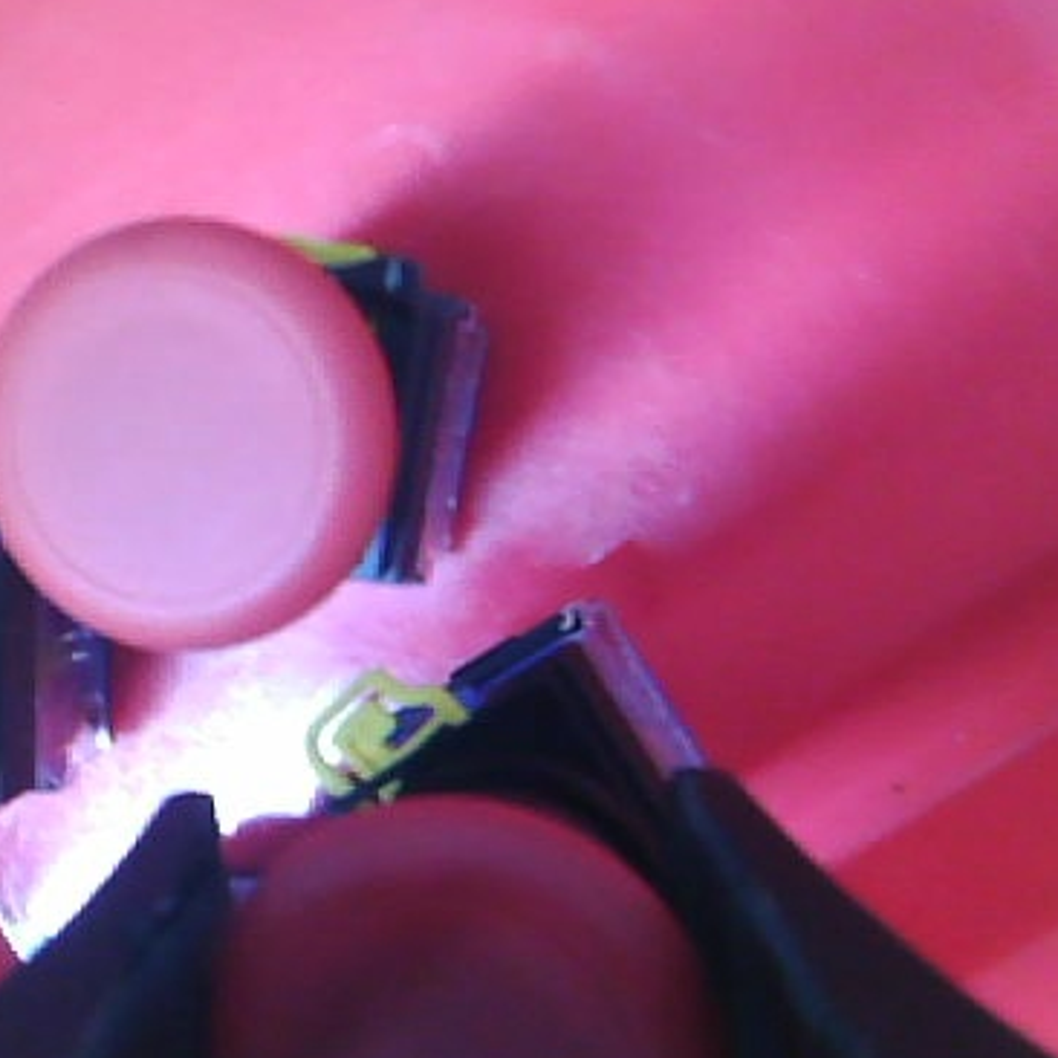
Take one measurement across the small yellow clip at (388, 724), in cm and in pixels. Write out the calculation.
Actual span ≈ 1.3 cm
Endpoints: (328, 787), (424, 687)
Span in the image = √((424 - 328)² + (787 - 687)²) = 139 px
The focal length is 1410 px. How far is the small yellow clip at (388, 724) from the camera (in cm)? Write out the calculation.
Distance = focal length × actual span / span in the image = 1410 × 1.3 / 139 = 13.2 cm
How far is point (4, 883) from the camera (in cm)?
21.1
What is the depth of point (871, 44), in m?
0.18
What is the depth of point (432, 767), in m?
0.13
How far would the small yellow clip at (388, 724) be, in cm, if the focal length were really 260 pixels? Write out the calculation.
Distance = focal length × actual span / span in the image = 260 × 1.3 / 139 = 2.4 cm
